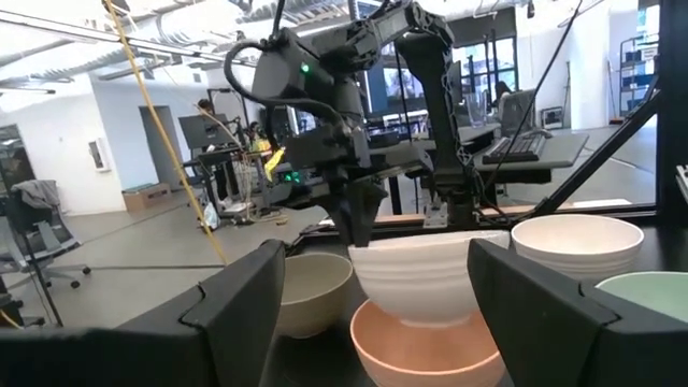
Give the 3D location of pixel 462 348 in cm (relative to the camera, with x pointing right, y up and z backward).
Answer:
(12.1, -15.9, -36.1)

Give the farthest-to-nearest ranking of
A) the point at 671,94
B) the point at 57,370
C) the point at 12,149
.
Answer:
the point at 12,149 > the point at 671,94 > the point at 57,370

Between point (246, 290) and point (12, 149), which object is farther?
point (12, 149)

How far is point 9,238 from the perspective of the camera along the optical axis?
107.94 inches

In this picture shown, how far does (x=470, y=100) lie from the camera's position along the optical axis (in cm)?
169.0

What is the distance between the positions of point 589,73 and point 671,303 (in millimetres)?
5633

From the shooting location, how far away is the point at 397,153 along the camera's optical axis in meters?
0.340

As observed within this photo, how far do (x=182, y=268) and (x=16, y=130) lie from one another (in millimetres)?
4555

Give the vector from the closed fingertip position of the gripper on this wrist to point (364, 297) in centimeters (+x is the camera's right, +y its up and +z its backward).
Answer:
(1.9, -13.9, -43.8)

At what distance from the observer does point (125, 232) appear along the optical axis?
508.3 centimetres

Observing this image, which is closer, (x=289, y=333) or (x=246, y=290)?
(x=246, y=290)

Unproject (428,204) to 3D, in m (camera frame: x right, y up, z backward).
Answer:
(0.204, -0.020, -0.870)

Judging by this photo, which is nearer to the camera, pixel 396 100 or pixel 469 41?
pixel 396 100

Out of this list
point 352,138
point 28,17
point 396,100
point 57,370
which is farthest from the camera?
point 28,17

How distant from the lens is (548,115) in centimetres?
494.9

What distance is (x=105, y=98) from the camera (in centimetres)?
565.5

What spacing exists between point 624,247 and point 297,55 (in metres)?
0.425

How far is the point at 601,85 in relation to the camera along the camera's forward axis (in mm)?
4708

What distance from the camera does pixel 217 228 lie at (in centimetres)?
460.5

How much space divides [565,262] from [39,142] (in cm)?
750.4

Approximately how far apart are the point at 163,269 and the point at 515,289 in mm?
3913

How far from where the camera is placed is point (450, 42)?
56.8 cm

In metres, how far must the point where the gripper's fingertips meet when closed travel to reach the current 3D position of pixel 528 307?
0.045

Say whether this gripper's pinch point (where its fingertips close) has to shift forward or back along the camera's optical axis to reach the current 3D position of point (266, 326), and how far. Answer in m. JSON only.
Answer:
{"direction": "back", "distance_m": 0.021}

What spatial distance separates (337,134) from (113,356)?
30.9 cm

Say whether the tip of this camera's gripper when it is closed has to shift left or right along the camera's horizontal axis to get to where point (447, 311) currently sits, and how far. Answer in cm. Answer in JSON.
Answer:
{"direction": "right", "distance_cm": 7.0}

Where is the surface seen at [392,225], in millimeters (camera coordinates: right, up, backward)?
(112, -69, -842)
